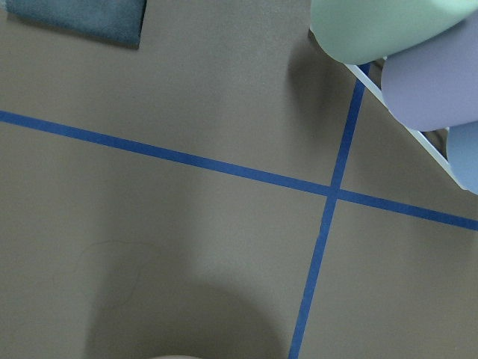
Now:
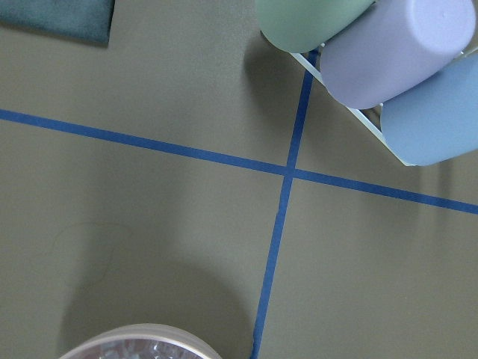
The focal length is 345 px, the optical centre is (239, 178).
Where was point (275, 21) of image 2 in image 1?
[336, 30]
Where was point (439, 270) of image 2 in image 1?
out of view
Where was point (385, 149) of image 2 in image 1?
[441, 171]
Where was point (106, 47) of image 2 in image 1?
[136, 49]
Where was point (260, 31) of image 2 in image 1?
[309, 36]
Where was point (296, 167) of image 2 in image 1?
[341, 187]
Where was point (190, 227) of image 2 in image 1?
[223, 249]
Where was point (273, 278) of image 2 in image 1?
[310, 307]
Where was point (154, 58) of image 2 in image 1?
[189, 63]
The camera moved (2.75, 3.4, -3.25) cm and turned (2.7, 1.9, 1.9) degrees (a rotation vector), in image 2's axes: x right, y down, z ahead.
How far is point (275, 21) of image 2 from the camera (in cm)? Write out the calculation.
In image 1: (336, 30)
Lens distortion: small
Without the rotation = (336, 30) rotated by (-2.7, -1.9, -1.9) degrees = (318, 47)
Disparity in x = 318 - 275 = 43 px
Pixels from centre = 318 - 239 = 79 px
Depth = (focal length * move right - pixels from centre * move ahead) / disparity = (345 * 2.75 - 79 * (-3.25)) / 43 = (948.75 - (-256.75)) / 43 = 1205.5 / 43 = 28.0 cm
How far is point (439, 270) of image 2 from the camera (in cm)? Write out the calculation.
In image 1: out of view, so can't triangulate
Depth ≈ 38.5 cm
